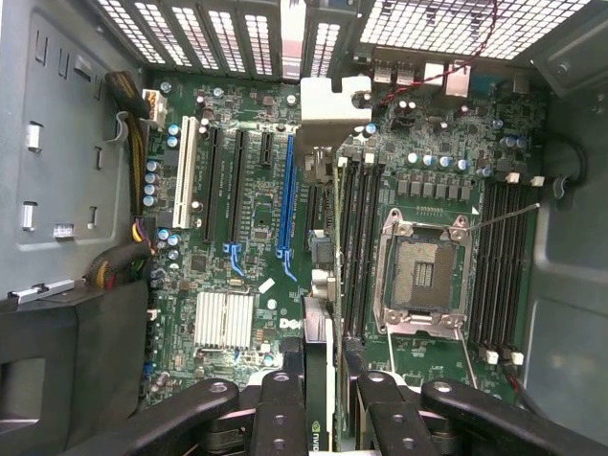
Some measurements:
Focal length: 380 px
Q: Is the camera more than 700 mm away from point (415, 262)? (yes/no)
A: no
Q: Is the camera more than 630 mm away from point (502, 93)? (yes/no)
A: no
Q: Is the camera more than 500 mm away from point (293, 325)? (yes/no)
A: no
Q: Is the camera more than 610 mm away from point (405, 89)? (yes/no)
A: no
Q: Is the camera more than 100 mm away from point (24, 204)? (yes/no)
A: yes
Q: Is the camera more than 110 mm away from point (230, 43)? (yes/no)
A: yes
